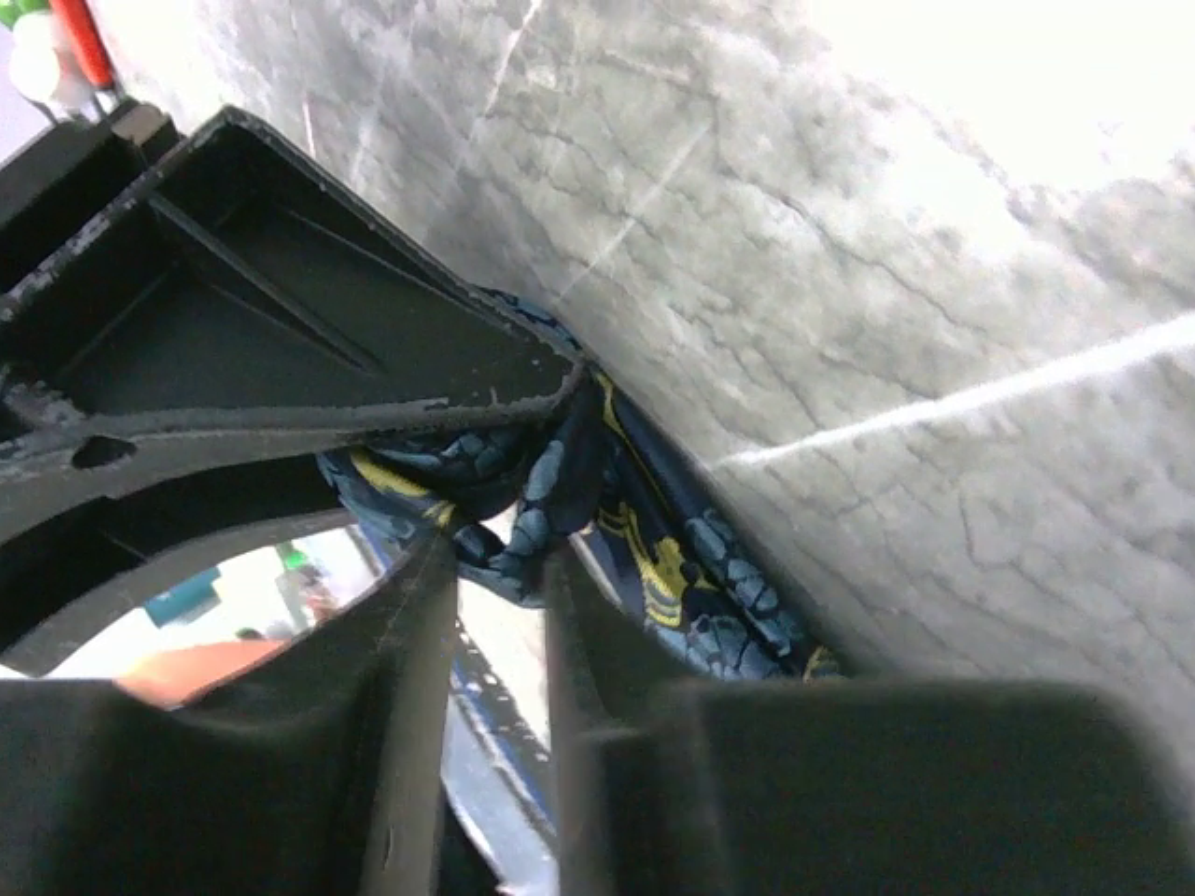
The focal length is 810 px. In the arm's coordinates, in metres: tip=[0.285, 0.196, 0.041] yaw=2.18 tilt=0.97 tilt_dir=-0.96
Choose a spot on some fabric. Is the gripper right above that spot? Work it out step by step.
Fabric: pixel (594, 476)
Spot straight below the gripper: (498, 545)
Gap right in the picture ≈ 0.002 m
Gap up in the picture ≈ 0.008 m
Picture right, in the arm's axes = (cos(yaw), sin(yaw)) = (cos(2.18), sin(2.18)) = (-0.572, 0.820)
Picture up, in the arm's axes = (-sin(yaw), cos(yaw)) = (-0.820, -0.572)
Move = gap right × picture right + gap up × picture up = 0.002 × (-0.572, 0.820) + 0.008 × (-0.820, -0.572) = (-0.008, -0.003) m
New position = tip + move = (0.285, 0.196) + (-0.008, -0.003) = (0.277, 0.193) m
Length of the move = √((-0.008)² + (-0.003)²) = 0.009 m
Lined up (within 0.02 m)? 0.009 < 0.02, so yes
